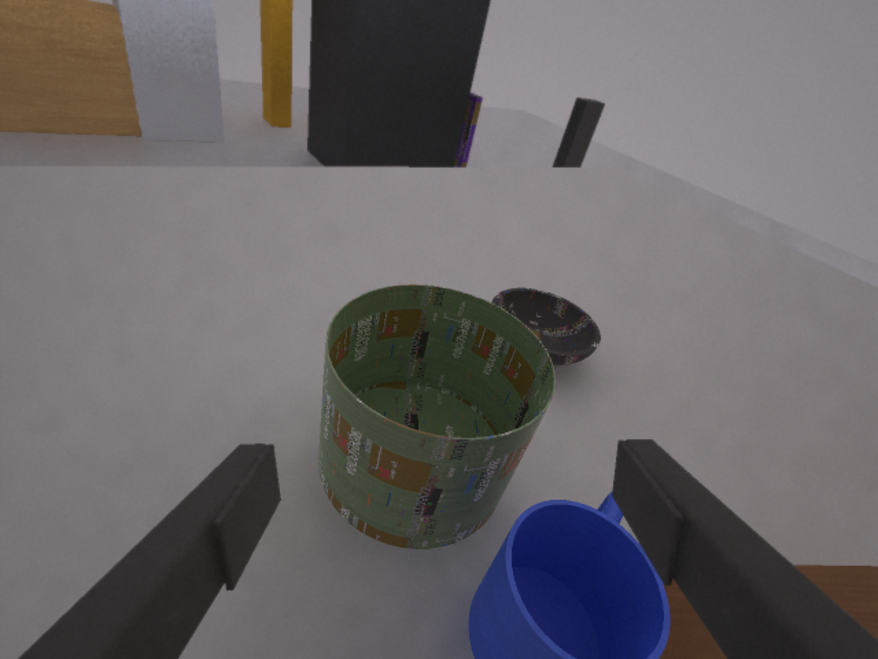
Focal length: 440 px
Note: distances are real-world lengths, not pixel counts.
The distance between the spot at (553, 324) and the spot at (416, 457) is 29.9 centimeters.
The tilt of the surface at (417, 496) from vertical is 0 deg.
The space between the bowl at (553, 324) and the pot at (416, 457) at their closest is 7.6 centimeters.
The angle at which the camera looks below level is 36 deg.
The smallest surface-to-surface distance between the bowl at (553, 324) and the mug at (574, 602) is 14.1 centimeters.
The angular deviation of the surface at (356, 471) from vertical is 1 deg.
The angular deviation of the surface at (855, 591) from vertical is 36 deg.
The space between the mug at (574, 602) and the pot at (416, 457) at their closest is 2.3 centimeters.
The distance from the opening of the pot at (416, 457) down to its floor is 9.3 centimeters.
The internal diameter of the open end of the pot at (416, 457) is 12.8 centimeters.
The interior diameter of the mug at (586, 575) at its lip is 6.8 centimeters.
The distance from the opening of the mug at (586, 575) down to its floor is 6.6 centimeters.
